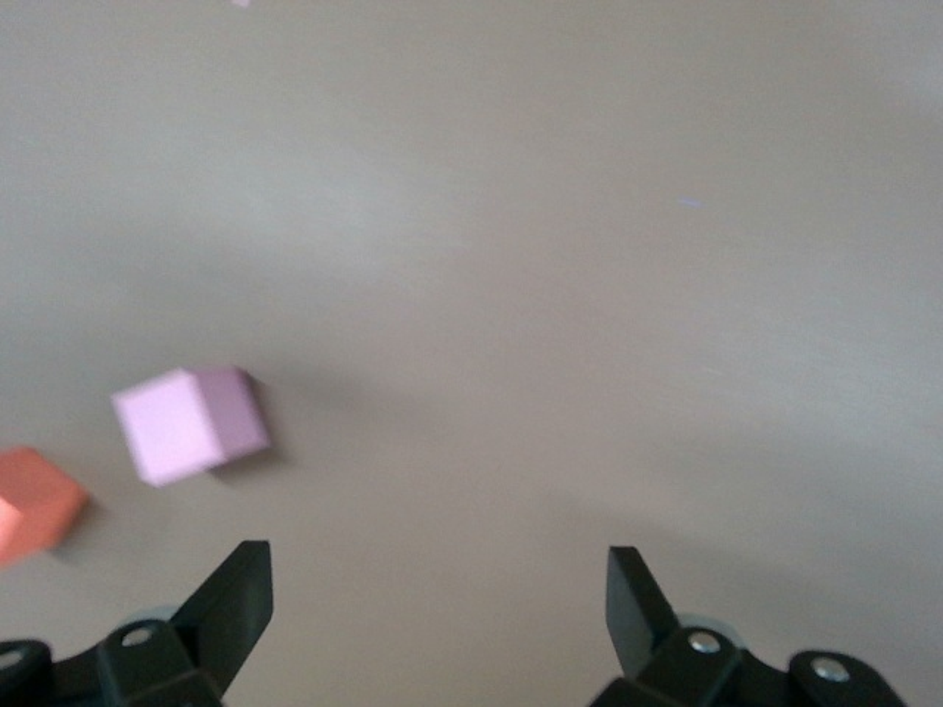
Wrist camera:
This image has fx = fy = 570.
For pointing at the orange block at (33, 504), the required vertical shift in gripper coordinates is down.
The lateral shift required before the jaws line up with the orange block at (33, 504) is 317 millimeters left.
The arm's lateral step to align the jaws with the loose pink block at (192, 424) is 179 millimeters left.
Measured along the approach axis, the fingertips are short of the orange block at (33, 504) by 248 millimeters.
